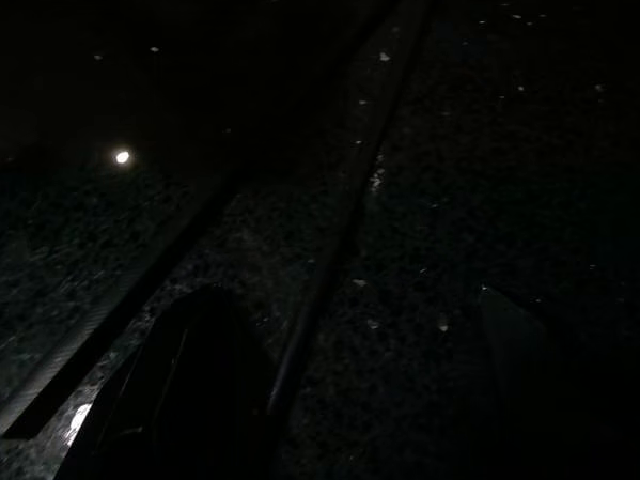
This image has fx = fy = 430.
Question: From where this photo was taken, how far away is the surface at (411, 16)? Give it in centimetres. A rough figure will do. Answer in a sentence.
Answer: The z-distance from the camera to the surface at (411, 16) is 16 centimetres.

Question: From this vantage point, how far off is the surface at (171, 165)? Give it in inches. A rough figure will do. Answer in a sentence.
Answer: The surface at (171, 165) lies at roughly 5 inches from the camera.

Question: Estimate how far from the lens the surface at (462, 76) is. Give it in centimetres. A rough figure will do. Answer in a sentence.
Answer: Looking through the camera, the surface at (462, 76) is about 15 centimetres away.

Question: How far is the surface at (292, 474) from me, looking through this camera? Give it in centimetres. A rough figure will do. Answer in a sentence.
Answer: The depth of the surface at (292, 474) is 9 centimetres.

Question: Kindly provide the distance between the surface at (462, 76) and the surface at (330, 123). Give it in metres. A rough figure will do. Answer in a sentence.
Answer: Between the surface at (462, 76) and the surface at (330, 123), the distance is 0.05 metres.

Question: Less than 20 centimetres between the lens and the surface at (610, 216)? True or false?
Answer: True.

